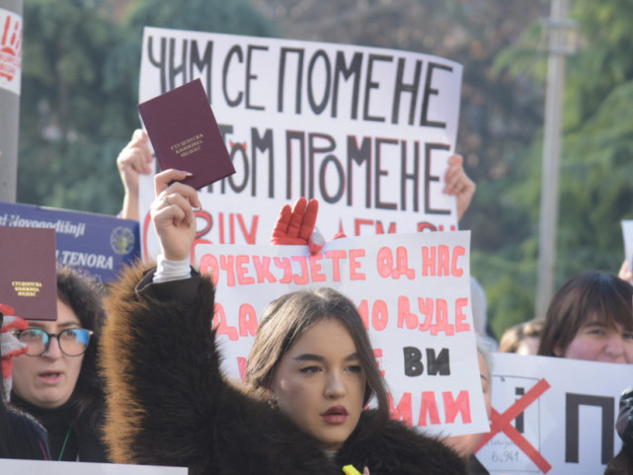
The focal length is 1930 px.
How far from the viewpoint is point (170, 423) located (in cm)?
459

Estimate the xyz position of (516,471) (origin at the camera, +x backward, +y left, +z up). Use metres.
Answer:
(-7.19, -0.75, -0.87)

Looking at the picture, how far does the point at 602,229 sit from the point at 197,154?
2240cm

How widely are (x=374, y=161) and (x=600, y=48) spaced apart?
21.6 metres

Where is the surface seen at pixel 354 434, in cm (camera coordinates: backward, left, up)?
(-529, -10, -54)

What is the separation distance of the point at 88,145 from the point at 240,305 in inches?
736

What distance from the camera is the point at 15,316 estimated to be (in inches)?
219

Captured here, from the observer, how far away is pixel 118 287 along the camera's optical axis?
15.7 feet

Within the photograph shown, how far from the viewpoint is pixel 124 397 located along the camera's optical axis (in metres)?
4.63

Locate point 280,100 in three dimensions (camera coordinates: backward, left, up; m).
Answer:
(-8.06, 0.15, 0.57)

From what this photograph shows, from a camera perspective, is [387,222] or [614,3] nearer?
[387,222]

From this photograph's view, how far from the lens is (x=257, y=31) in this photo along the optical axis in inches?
1045

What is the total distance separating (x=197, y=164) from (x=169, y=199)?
22 centimetres

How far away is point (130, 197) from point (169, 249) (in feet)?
9.53

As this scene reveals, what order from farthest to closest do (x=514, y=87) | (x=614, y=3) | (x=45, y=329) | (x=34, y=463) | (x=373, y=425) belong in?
(x=514, y=87), (x=614, y=3), (x=45, y=329), (x=373, y=425), (x=34, y=463)

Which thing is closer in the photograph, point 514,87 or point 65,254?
point 65,254

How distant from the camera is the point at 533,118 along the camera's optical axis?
3884cm

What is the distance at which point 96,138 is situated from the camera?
84.4ft

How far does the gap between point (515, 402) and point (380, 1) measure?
33182mm

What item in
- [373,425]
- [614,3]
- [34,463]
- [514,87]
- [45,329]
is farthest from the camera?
[514,87]

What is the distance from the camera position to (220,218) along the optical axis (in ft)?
25.1

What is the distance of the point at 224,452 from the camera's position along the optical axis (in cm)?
464
